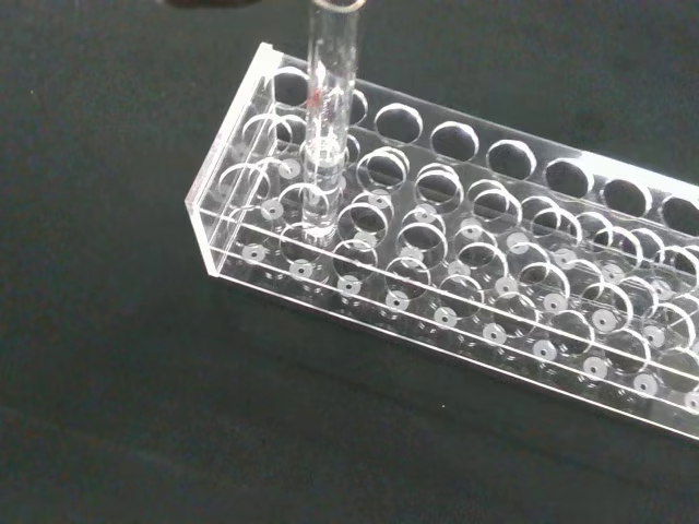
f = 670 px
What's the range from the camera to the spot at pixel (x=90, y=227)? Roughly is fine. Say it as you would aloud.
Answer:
Three hundred nineteen millimetres
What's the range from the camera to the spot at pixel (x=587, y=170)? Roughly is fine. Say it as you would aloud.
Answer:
Two hundred seventy-two millimetres
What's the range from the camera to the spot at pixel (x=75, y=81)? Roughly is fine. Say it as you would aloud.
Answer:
Three hundred fifty millimetres
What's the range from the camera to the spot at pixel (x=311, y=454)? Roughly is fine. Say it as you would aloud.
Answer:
Two hundred eighty-eight millimetres
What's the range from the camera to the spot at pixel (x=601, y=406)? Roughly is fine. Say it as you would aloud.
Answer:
Three hundred six millimetres
